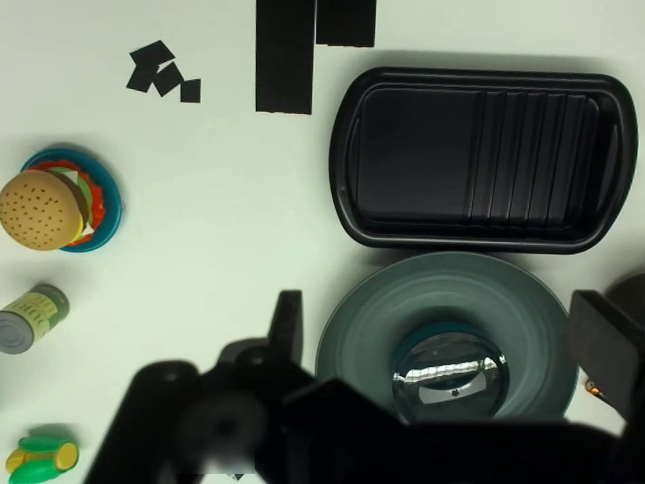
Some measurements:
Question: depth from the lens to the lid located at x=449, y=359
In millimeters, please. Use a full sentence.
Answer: The z-distance from the camera to the lid located at x=449, y=359 is 461 millimeters.

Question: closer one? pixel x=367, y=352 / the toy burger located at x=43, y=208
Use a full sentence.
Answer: Of pixel x=367, y=352 and the toy burger located at x=43, y=208, the camera is closer to the toy burger located at x=43, y=208.

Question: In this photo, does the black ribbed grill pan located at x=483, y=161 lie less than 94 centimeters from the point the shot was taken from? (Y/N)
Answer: Y

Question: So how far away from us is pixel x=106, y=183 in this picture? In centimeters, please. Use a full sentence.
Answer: The range from the camera to pixel x=106, y=183 is 46.1 centimeters.

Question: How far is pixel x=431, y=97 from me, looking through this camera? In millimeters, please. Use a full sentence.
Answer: The depth of pixel x=431, y=97 is 422 millimeters.

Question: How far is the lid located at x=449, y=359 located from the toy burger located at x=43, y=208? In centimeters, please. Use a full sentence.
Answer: A straight line from the lid located at x=449, y=359 to the toy burger located at x=43, y=208 would be 37.9 centimeters long.

